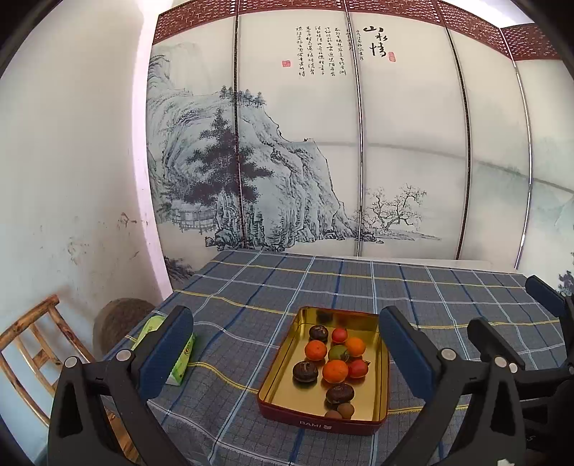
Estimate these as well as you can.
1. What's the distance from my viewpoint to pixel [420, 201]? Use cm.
77.6 cm
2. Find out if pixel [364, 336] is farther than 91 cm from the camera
no
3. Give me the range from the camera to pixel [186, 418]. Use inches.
8.5 in
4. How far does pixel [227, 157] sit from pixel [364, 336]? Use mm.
806 mm
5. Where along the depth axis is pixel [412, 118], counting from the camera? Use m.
0.671 m
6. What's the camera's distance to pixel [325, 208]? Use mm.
877 mm
